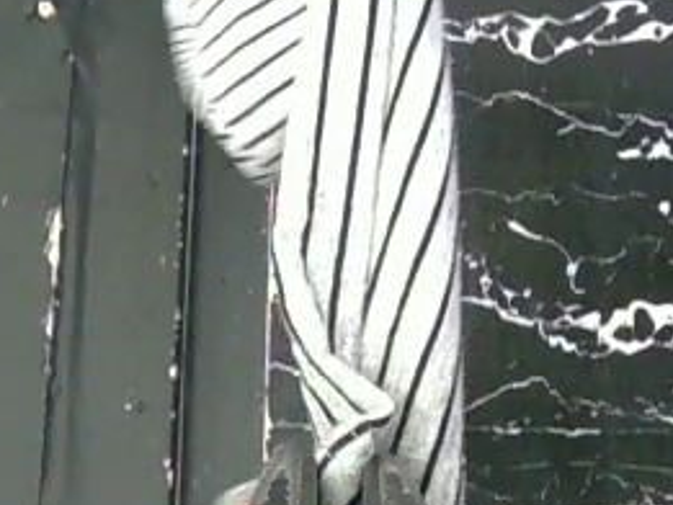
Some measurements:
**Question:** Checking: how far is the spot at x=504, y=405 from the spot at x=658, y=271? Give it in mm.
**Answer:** 103 millimeters.

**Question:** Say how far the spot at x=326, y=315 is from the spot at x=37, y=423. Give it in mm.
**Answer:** 329 millimeters.

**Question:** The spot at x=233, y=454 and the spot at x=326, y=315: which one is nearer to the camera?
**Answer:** The spot at x=326, y=315.

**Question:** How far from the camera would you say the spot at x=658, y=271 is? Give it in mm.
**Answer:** 492 millimeters.

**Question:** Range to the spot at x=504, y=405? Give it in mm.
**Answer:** 473 millimeters.

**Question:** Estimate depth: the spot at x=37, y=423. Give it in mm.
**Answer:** 469 millimeters.

